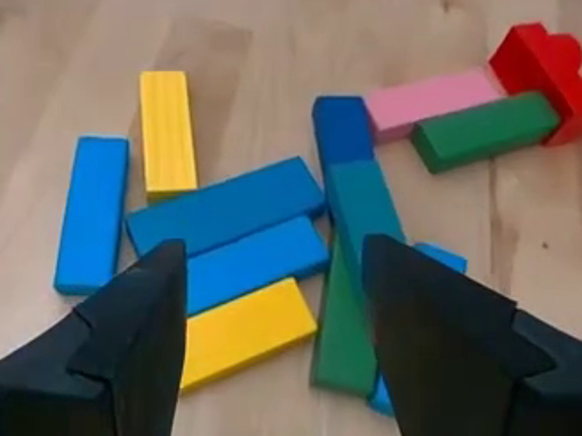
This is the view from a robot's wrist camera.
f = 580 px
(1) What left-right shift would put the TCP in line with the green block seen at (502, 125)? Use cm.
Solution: 13.7 cm to the right
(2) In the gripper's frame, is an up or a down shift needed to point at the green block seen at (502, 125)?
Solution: down
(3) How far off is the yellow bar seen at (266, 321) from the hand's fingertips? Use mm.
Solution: about 134 mm
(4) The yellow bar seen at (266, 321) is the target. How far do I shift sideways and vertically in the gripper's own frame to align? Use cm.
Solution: 1.0 cm to the right; 8.2 cm down
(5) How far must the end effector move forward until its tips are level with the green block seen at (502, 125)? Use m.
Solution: about 0.190 m
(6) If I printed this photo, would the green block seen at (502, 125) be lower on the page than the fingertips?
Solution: no
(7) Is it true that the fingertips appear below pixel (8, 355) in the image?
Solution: no
